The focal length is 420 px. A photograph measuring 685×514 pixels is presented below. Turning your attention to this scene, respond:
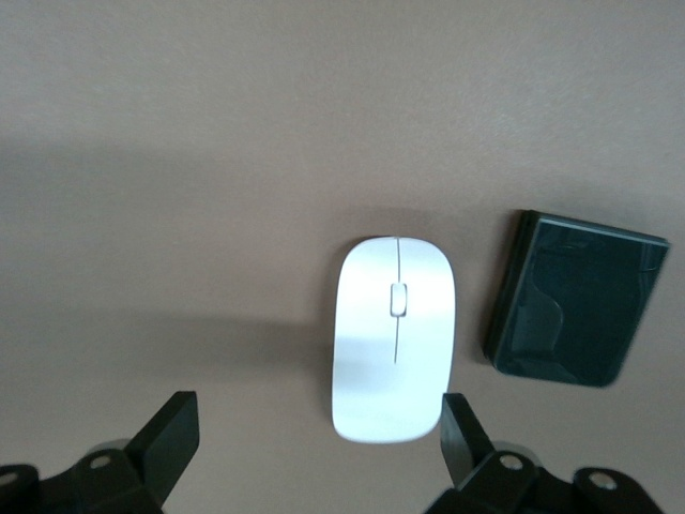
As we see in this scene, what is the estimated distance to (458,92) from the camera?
7.40 inches

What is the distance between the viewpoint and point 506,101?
190 mm

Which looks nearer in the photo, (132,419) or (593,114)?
(593,114)

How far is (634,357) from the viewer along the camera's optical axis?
0.229m

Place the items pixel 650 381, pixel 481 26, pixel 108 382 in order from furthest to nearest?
pixel 650 381 → pixel 108 382 → pixel 481 26

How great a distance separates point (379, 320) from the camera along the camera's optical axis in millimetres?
189

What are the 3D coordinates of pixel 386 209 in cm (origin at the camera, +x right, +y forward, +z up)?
(2.0, 19.9, 2.5)

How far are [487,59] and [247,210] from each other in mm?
129

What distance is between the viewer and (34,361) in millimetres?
206

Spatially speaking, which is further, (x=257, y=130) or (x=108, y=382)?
(x=108, y=382)

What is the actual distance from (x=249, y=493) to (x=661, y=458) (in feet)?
0.805

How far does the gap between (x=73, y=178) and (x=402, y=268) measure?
0.507 ft

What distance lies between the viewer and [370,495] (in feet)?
0.789

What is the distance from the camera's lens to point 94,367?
0.209 metres

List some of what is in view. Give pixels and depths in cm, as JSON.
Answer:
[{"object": "phone", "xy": [573, 298], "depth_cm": 20.3}, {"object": "mouse", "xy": [393, 339], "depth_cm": 19.1}]

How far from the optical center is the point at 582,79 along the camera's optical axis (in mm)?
190

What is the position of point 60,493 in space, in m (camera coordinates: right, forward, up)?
(-0.070, 0.101, -0.056)

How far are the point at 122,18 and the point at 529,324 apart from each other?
0.753 feet
